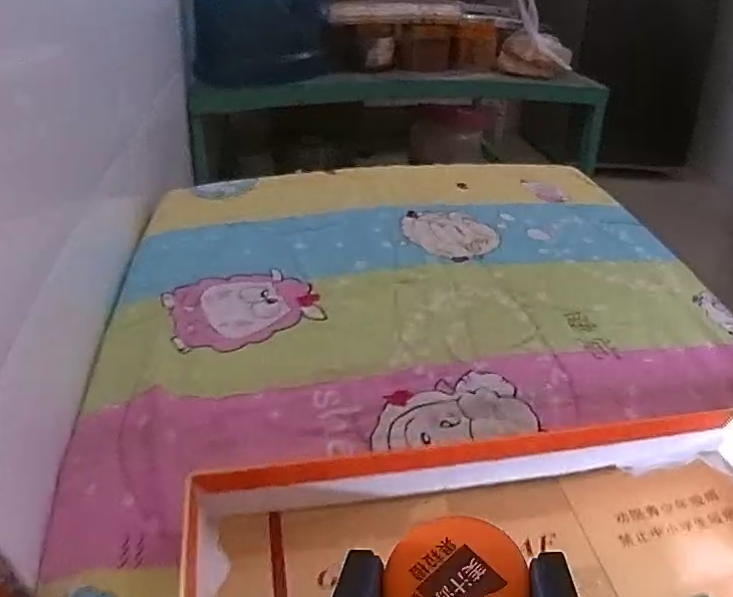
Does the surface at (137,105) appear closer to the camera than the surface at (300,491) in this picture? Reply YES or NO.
NO
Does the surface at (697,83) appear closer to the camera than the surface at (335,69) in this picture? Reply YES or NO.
NO
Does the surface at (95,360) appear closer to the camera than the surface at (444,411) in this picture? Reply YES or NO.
NO
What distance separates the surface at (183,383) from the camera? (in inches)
~15.2 in
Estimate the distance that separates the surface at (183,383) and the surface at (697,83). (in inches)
~94.6 in
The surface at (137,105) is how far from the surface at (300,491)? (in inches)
~21.2 in
